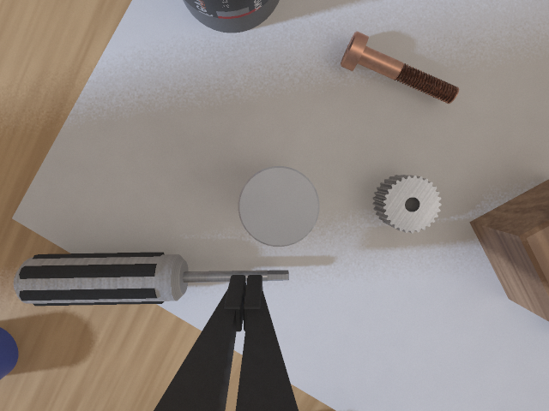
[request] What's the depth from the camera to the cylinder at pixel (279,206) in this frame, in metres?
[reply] 0.105 meters.
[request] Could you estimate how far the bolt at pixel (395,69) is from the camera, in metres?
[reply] 0.144 meters.
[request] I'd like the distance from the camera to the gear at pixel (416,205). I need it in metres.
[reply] 0.149 meters.
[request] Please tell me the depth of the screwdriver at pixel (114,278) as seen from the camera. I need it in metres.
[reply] 0.144 meters.
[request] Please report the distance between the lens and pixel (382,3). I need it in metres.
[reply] 0.151 meters.
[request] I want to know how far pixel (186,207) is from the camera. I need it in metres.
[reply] 0.162 meters.
